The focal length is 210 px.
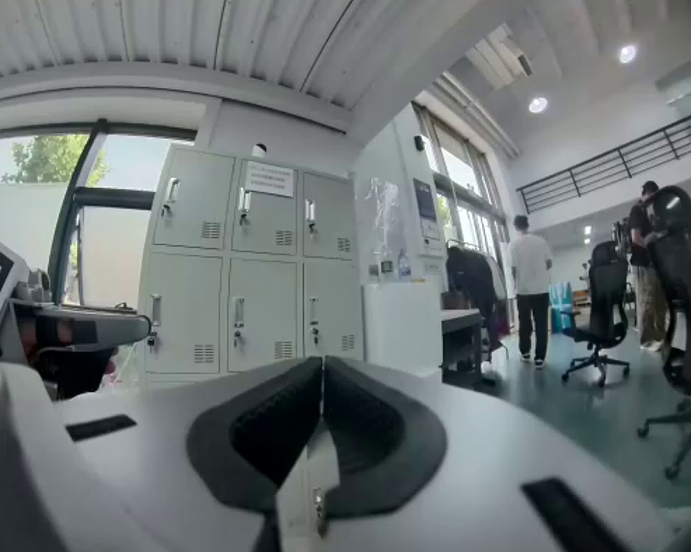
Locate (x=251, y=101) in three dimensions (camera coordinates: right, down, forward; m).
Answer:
(-0.690, -1.318, 1.193)

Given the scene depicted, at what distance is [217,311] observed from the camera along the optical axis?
2.202 ft

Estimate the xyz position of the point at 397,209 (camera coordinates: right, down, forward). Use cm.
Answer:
(33.8, -42.1, 130.6)

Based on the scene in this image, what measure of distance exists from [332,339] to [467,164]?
185.47 inches

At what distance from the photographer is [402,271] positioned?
3.767 ft

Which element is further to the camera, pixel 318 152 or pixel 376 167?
pixel 376 167

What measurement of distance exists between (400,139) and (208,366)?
2.619 m

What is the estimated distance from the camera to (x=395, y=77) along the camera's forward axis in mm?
1111

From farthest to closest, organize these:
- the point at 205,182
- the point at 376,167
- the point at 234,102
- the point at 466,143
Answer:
the point at 466,143 > the point at 376,167 > the point at 234,102 > the point at 205,182

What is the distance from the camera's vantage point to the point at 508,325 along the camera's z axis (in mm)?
2571

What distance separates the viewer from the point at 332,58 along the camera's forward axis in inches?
43.21

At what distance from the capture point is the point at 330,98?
1.471 metres

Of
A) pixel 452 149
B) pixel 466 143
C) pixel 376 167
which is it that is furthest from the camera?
pixel 466 143

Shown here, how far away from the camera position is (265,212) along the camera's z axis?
31.62 inches

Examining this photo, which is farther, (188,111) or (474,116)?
(474,116)

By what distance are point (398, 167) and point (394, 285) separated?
1531 millimetres

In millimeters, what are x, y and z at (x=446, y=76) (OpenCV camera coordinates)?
(1958, -3539, 2729)

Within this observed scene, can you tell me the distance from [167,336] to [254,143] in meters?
1.315

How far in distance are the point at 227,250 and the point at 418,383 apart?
2.600 ft

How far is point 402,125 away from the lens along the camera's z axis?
7.239 ft

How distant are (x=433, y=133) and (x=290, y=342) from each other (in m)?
4.038

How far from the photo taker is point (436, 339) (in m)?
1.176

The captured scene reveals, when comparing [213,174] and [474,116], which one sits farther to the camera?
[474,116]
